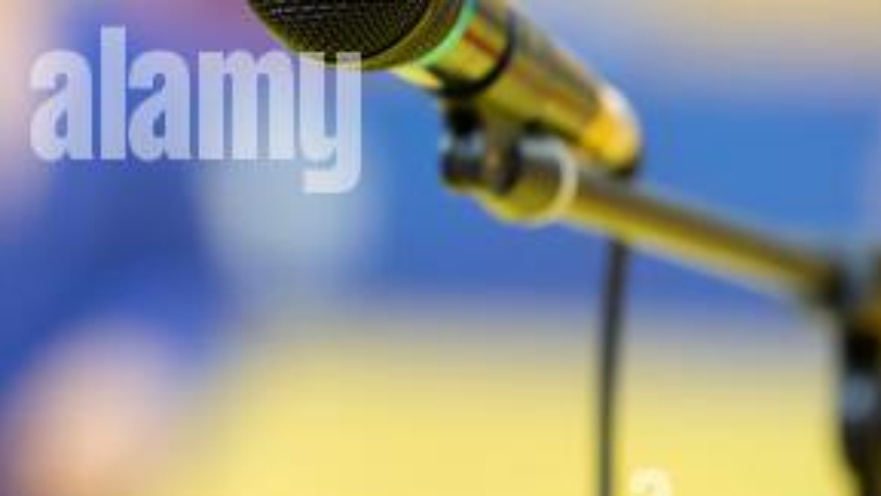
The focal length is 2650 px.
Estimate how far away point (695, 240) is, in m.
0.737
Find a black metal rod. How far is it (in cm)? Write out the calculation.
Pixel: (637, 218)
Opposite edges: (445, 154), (842, 286)
Size in the image = sqrt((842 - 445)**2 + (286 - 154)**2) = 418 px
Actual size ~ 11.2 cm
Depth = focal length * actual size / size in the image = 2650 * 11.2 / 418 = 71.0 cm
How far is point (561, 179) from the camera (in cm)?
67.3
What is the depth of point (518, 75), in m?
0.646
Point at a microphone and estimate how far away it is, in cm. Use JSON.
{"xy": [414, 4], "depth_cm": 58.6}
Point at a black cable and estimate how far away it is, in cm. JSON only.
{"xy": [610, 393], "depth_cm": 81.0}
